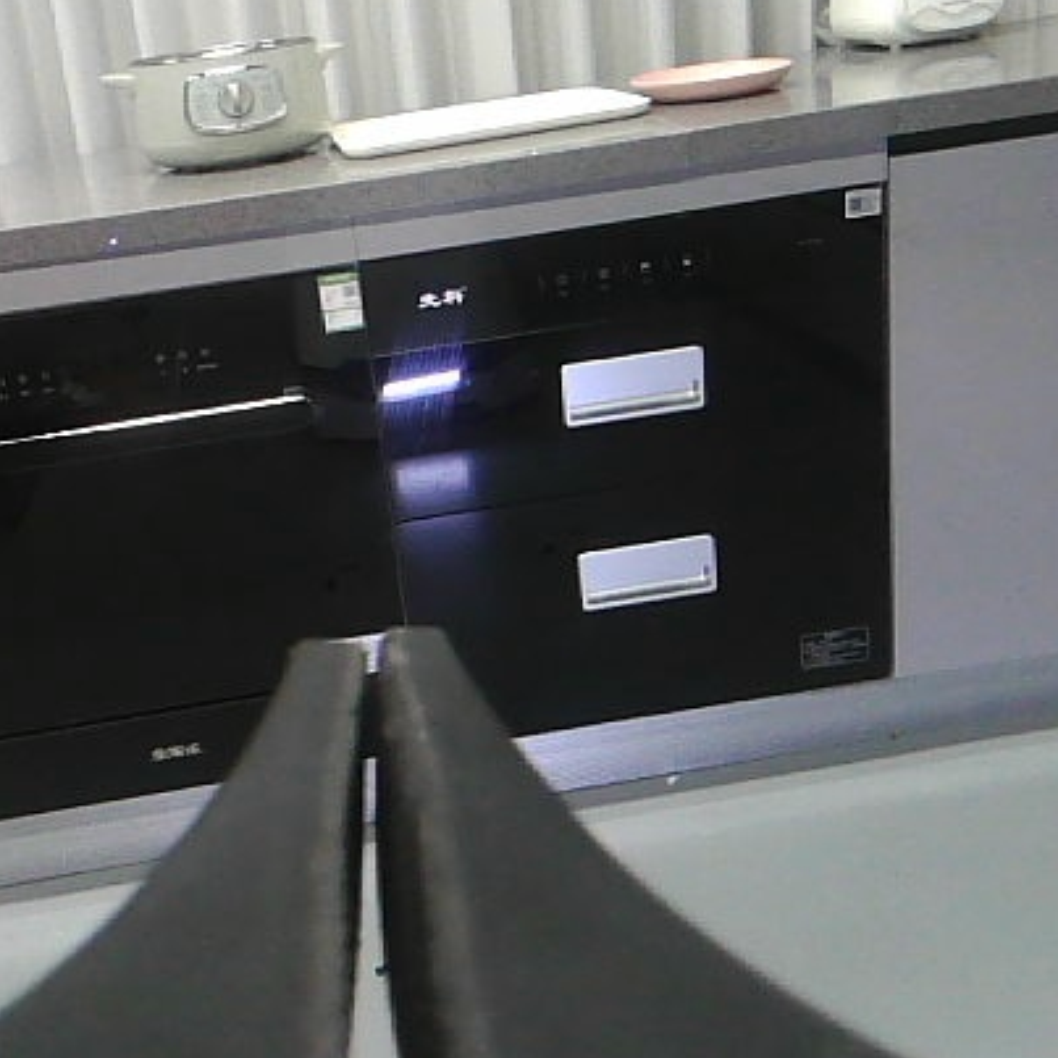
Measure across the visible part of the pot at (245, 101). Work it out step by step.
Physical span ≈ 23.0 cm
Edges: (134, 116), (324, 92)
Span in the image = √((324 - 134)² + (116 - 92)²) = 192 px
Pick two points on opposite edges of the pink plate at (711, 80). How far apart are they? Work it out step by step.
Physical span ≈ 17.2 cm
Edges: (637, 89), (785, 72)
Span in the image = √((785 - 637)² + (89 - 72)²) = 149 px
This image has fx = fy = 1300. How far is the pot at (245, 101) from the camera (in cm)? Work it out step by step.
Distance from the camera = focal length · physical span / span in the image = 1300 · 23.0 / 192 = 155.7 cm
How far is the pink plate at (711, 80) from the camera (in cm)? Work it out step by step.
Distance from the camera = focal length · physical span / span in the image = 1300 · 17.2 / 149 = 150.1 cm
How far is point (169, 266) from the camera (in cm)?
140.1
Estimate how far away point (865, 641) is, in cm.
160.3
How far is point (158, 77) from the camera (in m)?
1.53
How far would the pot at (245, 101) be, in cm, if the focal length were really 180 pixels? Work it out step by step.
Distance from the camera = focal length · physical span / span in the image = 180 · 23.0 / 192 = 21.6 cm
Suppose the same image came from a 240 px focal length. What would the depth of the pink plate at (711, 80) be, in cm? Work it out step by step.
Distance from the camera = focal length · physical span / span in the image = 240 · 17.2 / 149 = 27.7 cm
